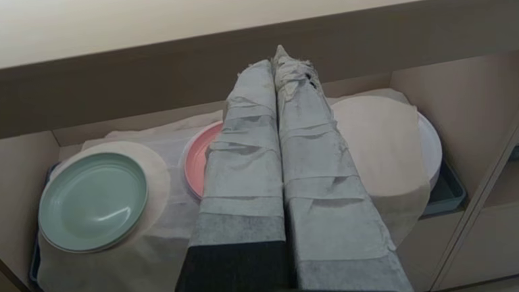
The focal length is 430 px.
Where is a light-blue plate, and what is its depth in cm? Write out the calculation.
Location: (93, 199)
Edges: (40, 202), (146, 202)
Size in the image = 146 - 40 = 106 px
Physical size ≈ 18.9 cm
Distance = focal length × physical size / size in the image = 430 × 18.9 / 106 = 76.7 cm
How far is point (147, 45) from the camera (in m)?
0.414
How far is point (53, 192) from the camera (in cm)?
77.3
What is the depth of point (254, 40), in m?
0.431
